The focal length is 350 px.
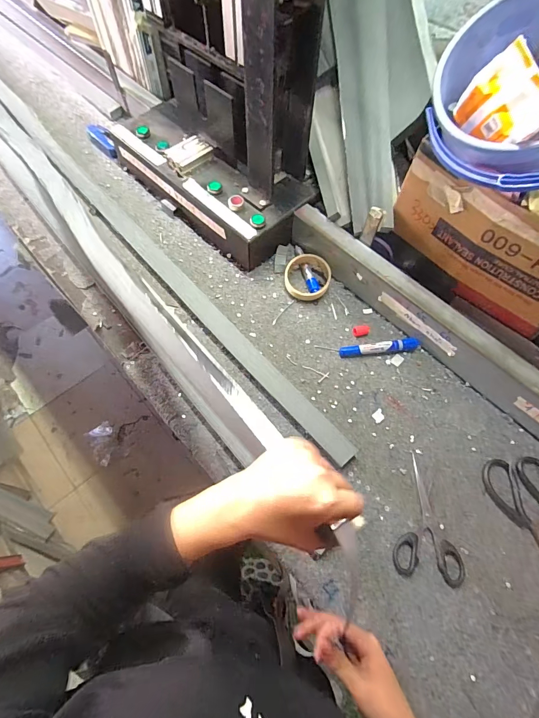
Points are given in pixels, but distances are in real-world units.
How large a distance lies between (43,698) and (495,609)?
52.2 centimetres

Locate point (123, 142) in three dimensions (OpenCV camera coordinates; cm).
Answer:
(-32.0, -47.3, 76.9)

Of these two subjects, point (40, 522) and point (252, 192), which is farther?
point (40, 522)

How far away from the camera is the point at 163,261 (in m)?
0.692

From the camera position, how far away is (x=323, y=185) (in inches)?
26.14

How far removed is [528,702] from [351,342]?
520 millimetres

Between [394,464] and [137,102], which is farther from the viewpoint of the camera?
[137,102]

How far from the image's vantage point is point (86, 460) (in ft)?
4.702

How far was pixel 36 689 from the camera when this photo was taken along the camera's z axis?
19.3 centimetres

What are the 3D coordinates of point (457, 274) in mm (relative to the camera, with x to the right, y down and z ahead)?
(312, -139, 598)

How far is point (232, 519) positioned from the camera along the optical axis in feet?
0.958

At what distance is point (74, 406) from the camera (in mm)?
1540

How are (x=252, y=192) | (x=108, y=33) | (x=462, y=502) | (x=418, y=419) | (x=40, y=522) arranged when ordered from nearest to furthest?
(x=462, y=502) < (x=418, y=419) < (x=252, y=192) < (x=108, y=33) < (x=40, y=522)

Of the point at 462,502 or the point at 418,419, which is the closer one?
the point at 462,502

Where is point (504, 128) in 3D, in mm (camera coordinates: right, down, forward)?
(258, -254, 401)

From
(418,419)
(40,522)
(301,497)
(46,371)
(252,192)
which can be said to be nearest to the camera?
(301,497)

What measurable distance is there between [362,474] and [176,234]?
1.953ft

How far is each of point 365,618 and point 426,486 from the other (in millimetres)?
199

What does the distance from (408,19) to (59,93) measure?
0.875 metres

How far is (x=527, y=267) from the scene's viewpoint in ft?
1.665

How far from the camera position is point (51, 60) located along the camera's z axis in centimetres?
98.1

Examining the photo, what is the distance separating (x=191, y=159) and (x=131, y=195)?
183 mm

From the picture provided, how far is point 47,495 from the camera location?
1366 mm
